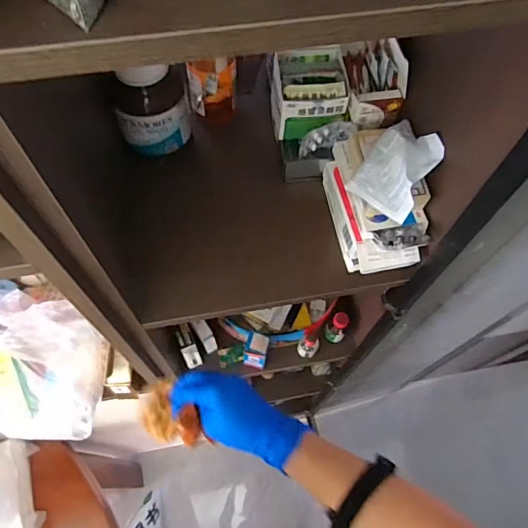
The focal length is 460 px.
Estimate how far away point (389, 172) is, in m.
0.536
